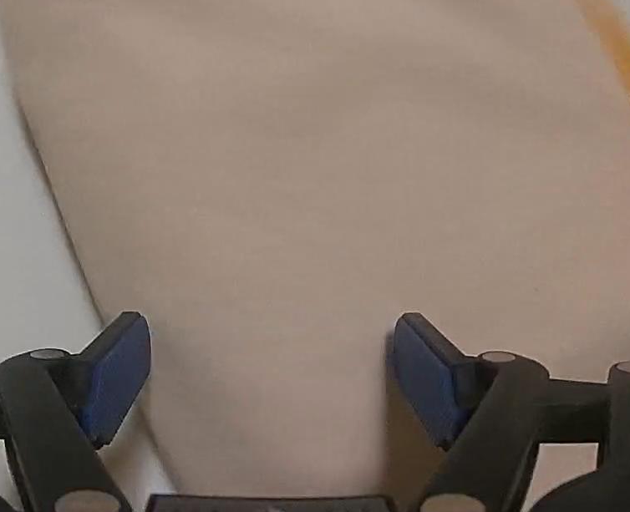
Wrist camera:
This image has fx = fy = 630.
**Question:** How far into the scene is the spot at (18,306), counting from the camera?
**Answer:** Around 0.202 meters

**Question:** The spot at (63,313) — depth?
**Answer:** Around 0.206 meters

**Question:** Of the two, the spot at (33,377) and the spot at (613,486), which is closest to the camera?
**Answer:** The spot at (613,486)

**Question:** Quick one: depth of the spot at (16,418)?
**Answer:** Around 0.079 meters

**Question:** Of the two, the spot at (22,159) and the spot at (621,401), which is closest to the camera?
**Answer:** The spot at (621,401)

**Question:** What is the true 3D distance from the spot at (613,486) to the spot at (63,313)?
**Answer:** Around 0.186 meters

